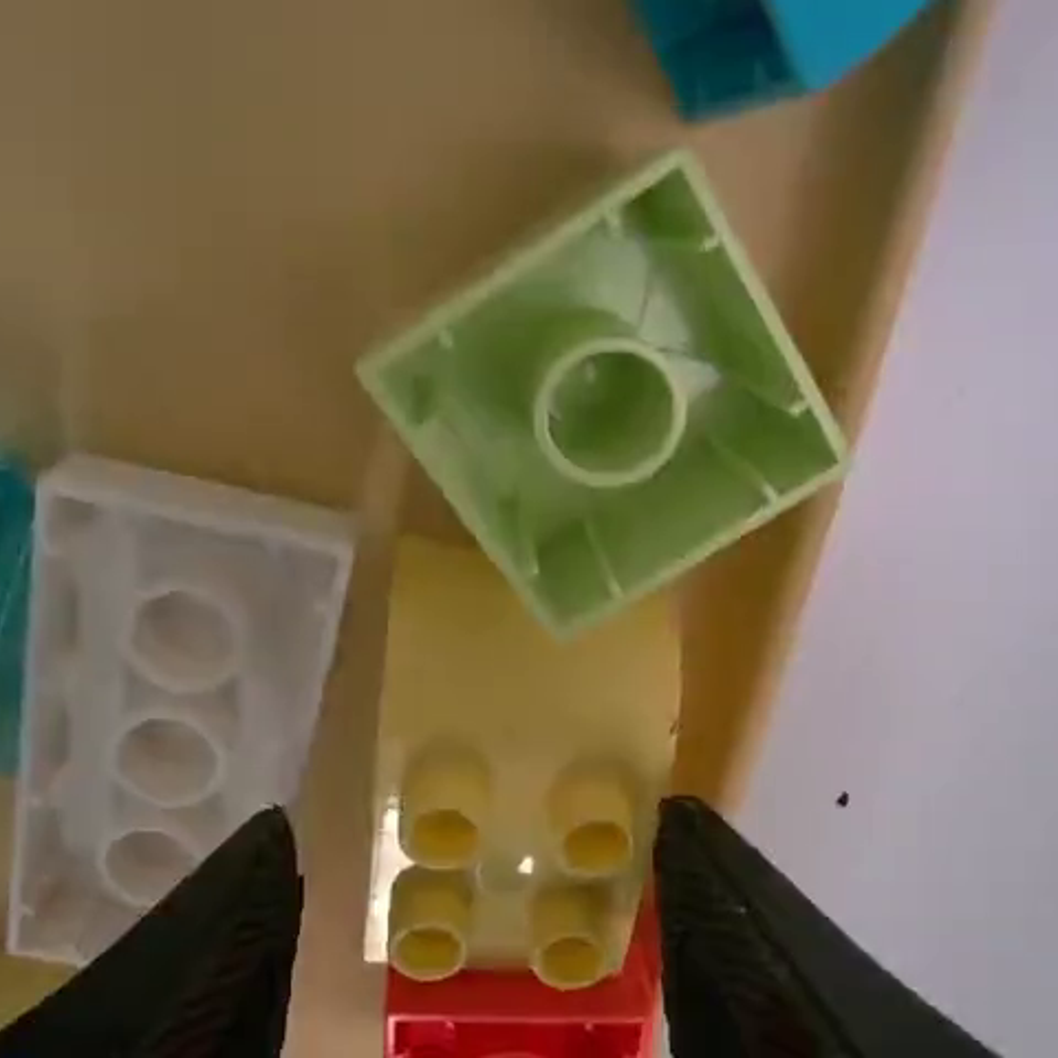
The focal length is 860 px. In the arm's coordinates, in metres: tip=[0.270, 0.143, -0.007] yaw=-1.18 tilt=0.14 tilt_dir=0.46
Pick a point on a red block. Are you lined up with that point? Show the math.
Red block: at (527, 1017)
Where the gripper would land: (481, 849)
Gap right in the picture: about 0.006 m
Gap up in the picture: about -0.021 m
Picture right, in the arm's axes = (cos(yaw), sin(yaw)) = (cos(-1.18), sin(-1.18)) = (0.381, -0.925)
Picture up, in the arm's axes = (-sin(yaw), cos(yaw)) = (0.925, 0.381)
Move = gap right * picture right + gap up * picture up = 0.006 * (0.381, -0.925) + (-0.021) * (0.925, 0.381) = (-0.017, -0.014) m
Goal = tip + move = (0.270, 0.143) + (-0.017, -0.014) = (0.253, 0.129) m
Length of the move = sqrt((-0.017)^2 + (-0.014)^2) = 0.022 m
Lined up (within 0.02 m)? 0.022 >= 0.02, so no
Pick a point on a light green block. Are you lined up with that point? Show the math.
Light green block: at (724, 353)
Where the gripper would land: (481, 849)
Gap right in the picture: about 0.022 m
Gap up in the picture: about 0.054 m
Picture right, in the arm's axes = (cos(yaw), sin(yaw)) = (cos(-1.18), sin(-1.18)) = (0.381, -0.925)
Picture up, in the arm's axes = (-sin(yaw), cos(yaw)) = (0.925, 0.381)
Move = gap right * picture right + gap up * picture up = 0.022 * (0.381, -0.925) + 0.054 * (0.925, 0.381) = (0.058, 0.000) m
Goal = tip + move = (0.270, 0.143) + (0.058, 0.000) = (0.328, 0.143) m
Length of the move = sqrt(0.058^2 + 0.000^2) = 0.058 m
Lined up (within 0.02 m)? 0.058 >= 0.02, so no
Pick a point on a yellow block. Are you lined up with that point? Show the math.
Yellow block: at (527, 660)
Where the gripper would land: (481, 849)
Gap right in the picture: about 0.005 m
Gap up in the picture: about 0.023 m
Picture right, in the arm's axes = (cos(yaw), sin(yaw)) = (cos(-1.18), sin(-1.18)) = (0.381, -0.925)
Picture up, in the arm's axes = (-sin(yaw), cos(yaw)) = (0.925, 0.381)
Move = gap right * picture right + gap up * picture up = 0.005 * (0.381, -0.925) + 0.023 * (0.925, 0.381) = (0.023, 0.004) m
Goal = tip + move = (0.270, 0.143) + (0.023, 0.004) = (0.293, 0.147) m
Length of the move = sqrt(0.023^2 + 0.004^2) = 0.023 m
Lined up (within 0.02 m)? 0.023 >= 0.02, so no
